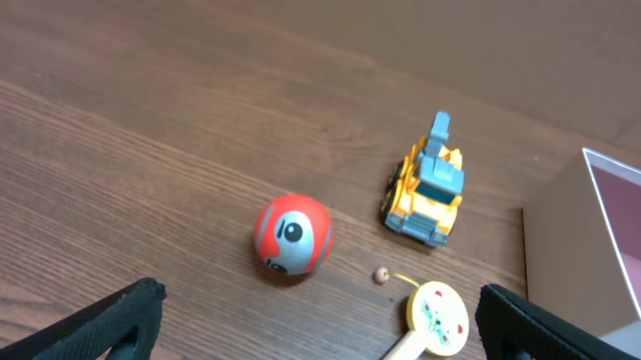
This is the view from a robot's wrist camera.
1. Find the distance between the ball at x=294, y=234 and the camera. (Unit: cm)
21.6 centimetres
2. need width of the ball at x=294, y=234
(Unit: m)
0.055 metres
